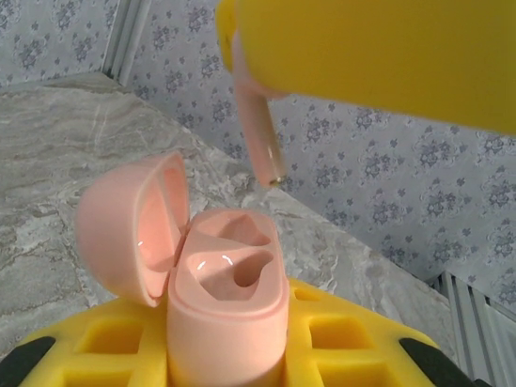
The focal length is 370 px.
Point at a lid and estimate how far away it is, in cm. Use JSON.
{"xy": [132, 217], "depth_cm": 5.7}
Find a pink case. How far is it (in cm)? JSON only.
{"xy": [218, 265], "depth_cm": 6.8}
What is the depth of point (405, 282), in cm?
55.1
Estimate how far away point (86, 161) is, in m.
0.479
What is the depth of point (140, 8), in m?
0.704
